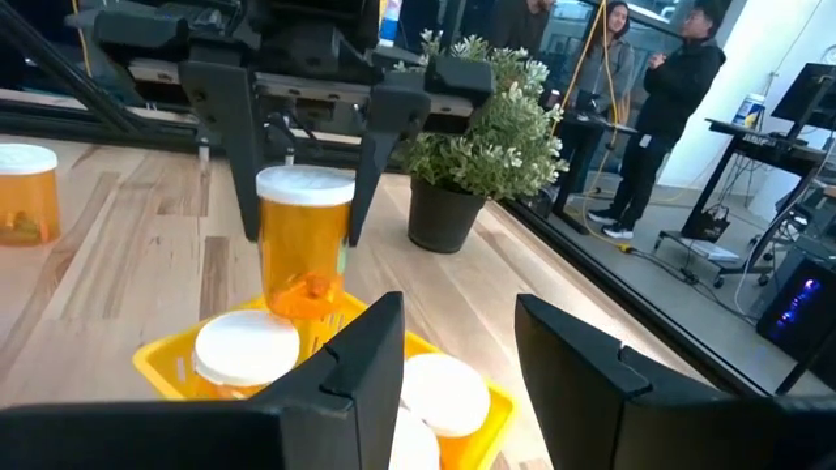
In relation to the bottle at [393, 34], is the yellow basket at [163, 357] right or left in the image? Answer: left
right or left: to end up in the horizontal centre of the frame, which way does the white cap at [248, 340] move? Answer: right
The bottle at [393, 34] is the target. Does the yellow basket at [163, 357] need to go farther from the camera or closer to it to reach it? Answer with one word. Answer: farther
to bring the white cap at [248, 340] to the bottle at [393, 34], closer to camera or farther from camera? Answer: farther
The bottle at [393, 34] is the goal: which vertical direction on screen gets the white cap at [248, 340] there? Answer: up
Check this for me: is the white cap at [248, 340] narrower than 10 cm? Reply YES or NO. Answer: YES
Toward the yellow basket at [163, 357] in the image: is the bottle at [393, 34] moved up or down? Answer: down
